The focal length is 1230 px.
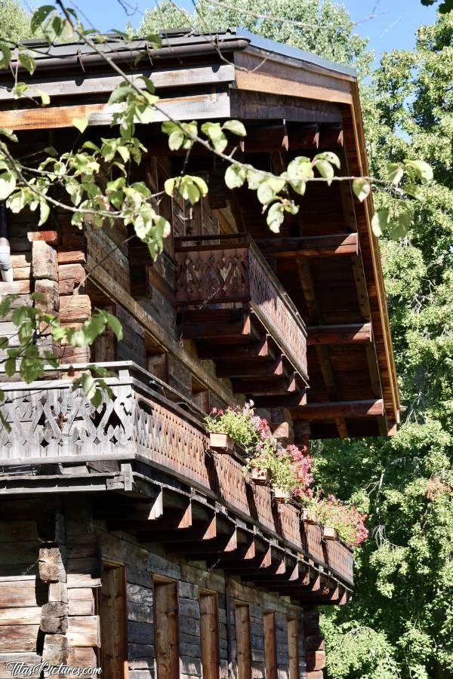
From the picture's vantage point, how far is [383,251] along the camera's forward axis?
33219 millimetres

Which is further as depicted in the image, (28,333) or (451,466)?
(451,466)

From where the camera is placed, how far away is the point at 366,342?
21.9m

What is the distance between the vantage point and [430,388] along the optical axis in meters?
32.9

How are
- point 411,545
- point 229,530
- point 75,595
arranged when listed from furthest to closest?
1. point 411,545
2. point 229,530
3. point 75,595

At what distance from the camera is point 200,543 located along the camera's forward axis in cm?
1472

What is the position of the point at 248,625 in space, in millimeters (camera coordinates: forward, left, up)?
(19469, -354, -4549)

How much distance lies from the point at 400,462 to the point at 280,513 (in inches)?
641

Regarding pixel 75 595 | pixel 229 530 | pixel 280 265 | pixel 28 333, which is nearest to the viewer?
pixel 28 333

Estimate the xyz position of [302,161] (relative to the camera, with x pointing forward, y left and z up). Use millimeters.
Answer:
(6109, -378, 890)

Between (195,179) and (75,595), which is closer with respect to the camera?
(195,179)

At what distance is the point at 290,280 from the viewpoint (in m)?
22.2

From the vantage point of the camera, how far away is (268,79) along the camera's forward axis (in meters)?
12.9

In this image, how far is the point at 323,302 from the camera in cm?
2152

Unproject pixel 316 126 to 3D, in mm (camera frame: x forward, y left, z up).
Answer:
(14477, -1065, 2518)

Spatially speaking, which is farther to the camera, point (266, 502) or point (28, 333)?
point (266, 502)

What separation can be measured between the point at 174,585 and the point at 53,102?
626cm

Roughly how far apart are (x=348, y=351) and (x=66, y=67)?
12793mm

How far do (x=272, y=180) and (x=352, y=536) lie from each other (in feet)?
59.0

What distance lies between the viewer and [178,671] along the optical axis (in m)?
14.8

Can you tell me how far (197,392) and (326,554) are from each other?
208 inches

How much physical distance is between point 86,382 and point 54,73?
6.40 m

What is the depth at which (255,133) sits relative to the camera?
547 inches
